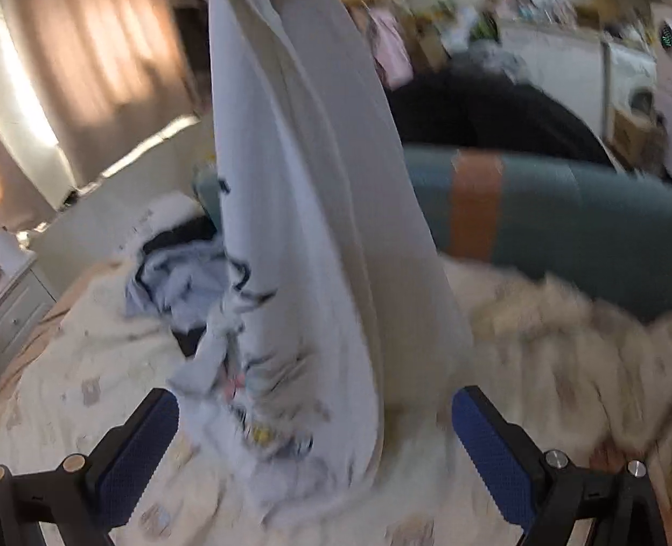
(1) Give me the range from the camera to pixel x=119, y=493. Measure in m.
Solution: roughly 0.060 m
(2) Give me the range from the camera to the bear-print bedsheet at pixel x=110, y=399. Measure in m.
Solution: roughly 0.445 m
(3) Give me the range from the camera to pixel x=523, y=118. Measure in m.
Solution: roughly 0.394 m
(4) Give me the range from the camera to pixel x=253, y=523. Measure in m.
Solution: roughly 0.295 m
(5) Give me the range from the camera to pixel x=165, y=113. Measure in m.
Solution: roughly 1.676 m
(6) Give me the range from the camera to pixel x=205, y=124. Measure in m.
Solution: roughly 1.913 m
